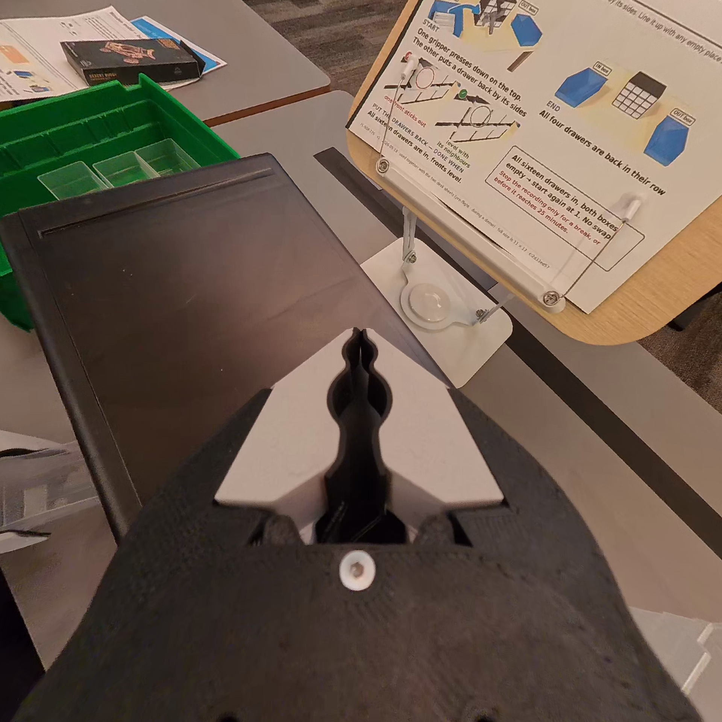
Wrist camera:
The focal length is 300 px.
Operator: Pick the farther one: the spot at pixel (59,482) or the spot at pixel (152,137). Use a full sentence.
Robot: Between the spot at pixel (59,482) and the spot at pixel (152,137), the more distant from the lens is the spot at pixel (152,137).
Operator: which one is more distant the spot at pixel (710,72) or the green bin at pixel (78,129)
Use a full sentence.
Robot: Of the spot at pixel (710,72) and the green bin at pixel (78,129), the one with the larger depth is the green bin at pixel (78,129).
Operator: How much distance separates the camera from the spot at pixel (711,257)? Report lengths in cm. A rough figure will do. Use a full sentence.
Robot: The distance between the camera and the spot at pixel (711,257) comes out to 22 centimeters.
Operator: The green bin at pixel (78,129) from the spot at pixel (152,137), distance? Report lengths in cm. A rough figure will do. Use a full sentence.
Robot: Measured in 3D, the distance from the green bin at pixel (78,129) to the spot at pixel (152,137) is 9 centimeters.
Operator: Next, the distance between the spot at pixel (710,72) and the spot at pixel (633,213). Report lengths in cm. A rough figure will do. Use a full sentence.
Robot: Going straight from the spot at pixel (710,72) to the spot at pixel (633,213) covers 9 centimeters.
